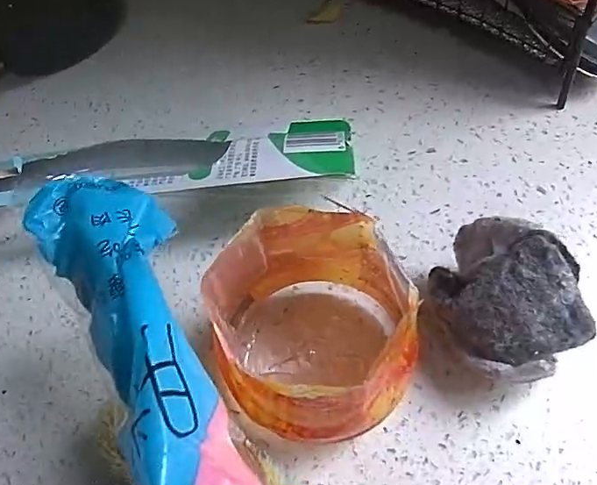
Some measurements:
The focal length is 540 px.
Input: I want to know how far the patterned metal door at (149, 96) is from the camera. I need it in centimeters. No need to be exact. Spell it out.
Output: No patterned metal door in view.
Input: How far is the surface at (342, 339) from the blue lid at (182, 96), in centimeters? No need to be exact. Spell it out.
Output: Not visible.
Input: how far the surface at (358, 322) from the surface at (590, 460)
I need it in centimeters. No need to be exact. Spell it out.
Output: Ten centimetres.
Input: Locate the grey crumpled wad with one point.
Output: (511, 303)
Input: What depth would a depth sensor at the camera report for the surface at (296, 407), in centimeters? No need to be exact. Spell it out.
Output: Fourteen centimetres.
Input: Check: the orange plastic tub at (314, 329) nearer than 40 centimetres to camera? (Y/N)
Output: Y.
